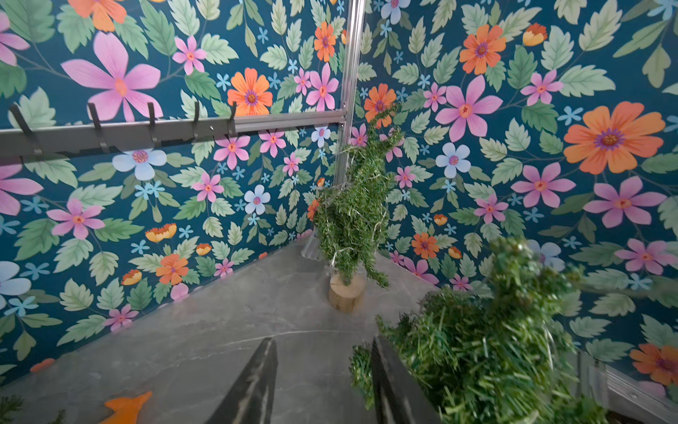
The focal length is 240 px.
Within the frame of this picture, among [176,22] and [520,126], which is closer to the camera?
[176,22]

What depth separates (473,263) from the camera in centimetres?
69.7

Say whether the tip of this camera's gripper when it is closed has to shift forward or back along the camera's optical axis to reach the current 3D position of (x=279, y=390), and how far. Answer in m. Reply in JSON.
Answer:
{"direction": "back", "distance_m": 0.021}

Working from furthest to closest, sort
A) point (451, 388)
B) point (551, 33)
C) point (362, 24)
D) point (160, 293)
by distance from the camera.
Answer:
point (362, 24) > point (160, 293) > point (551, 33) > point (451, 388)

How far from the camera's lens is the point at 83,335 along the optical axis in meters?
0.508

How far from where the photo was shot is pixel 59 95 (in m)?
0.372

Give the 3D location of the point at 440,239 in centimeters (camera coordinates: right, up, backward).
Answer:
(35.6, -7.6, -74.3)

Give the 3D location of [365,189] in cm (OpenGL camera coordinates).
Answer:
(7.4, 4.4, -46.9)

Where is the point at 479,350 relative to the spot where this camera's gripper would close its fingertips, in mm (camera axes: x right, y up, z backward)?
(119, -49, -89)

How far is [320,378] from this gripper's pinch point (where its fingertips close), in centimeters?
46.2

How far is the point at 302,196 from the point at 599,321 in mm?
825

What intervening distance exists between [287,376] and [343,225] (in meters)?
0.304

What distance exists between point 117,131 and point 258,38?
0.347 m

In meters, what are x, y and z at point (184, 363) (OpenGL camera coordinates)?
(-0.288, -0.283, -0.478)

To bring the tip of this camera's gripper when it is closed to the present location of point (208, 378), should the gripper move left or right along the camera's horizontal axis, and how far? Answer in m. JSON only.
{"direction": "left", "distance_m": 0.231}

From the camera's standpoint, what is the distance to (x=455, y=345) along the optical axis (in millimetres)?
209

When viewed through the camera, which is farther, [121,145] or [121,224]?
[121,224]

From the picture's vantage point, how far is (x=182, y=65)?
46.8 cm

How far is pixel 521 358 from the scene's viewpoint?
17.0 cm

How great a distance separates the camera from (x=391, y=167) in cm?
79.0

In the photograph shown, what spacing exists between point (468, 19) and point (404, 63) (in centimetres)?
16.3

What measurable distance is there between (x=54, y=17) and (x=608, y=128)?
3.070 feet

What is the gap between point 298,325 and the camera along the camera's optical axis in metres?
0.576

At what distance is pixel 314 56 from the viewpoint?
670 mm

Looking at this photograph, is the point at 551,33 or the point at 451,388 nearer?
the point at 451,388

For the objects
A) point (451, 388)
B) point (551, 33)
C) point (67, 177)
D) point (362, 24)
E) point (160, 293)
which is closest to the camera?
point (451, 388)

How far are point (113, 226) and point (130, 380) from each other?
284mm
